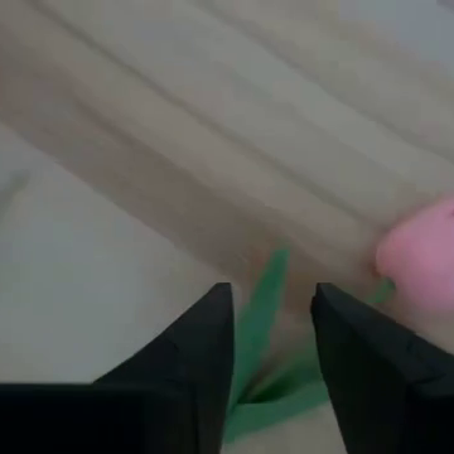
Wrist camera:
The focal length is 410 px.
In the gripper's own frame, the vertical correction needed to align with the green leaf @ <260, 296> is 2.6 cm down.
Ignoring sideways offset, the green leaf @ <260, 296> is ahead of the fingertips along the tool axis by 4.5 cm.
